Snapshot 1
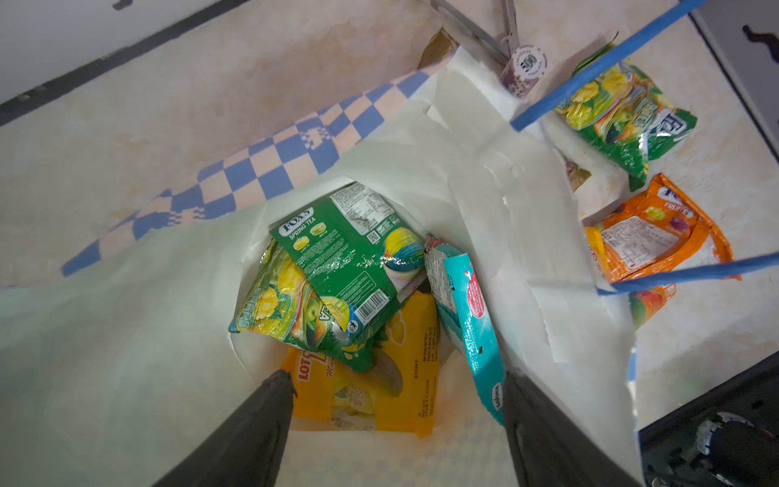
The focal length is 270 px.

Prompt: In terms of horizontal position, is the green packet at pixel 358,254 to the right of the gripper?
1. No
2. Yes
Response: 1

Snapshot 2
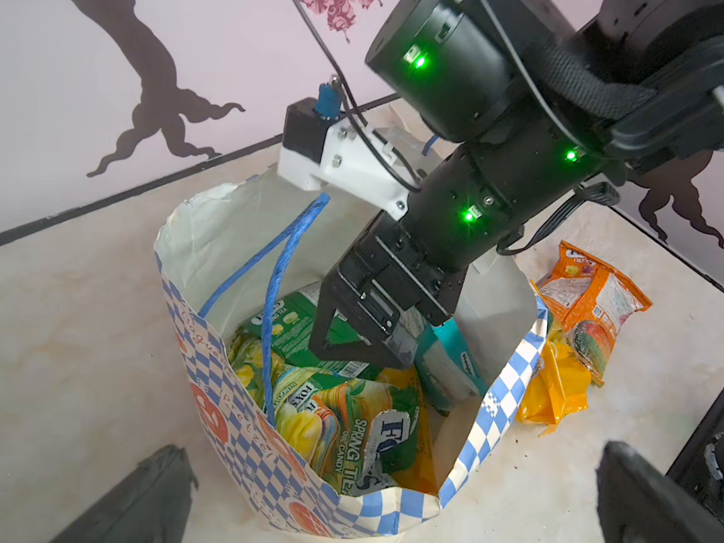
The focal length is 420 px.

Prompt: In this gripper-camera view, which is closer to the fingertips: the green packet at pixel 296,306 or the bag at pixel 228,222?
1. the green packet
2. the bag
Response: 2

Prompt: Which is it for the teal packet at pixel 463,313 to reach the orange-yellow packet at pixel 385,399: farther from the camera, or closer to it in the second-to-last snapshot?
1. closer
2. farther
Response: 2

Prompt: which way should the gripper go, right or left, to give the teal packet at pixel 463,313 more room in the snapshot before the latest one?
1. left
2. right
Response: 1

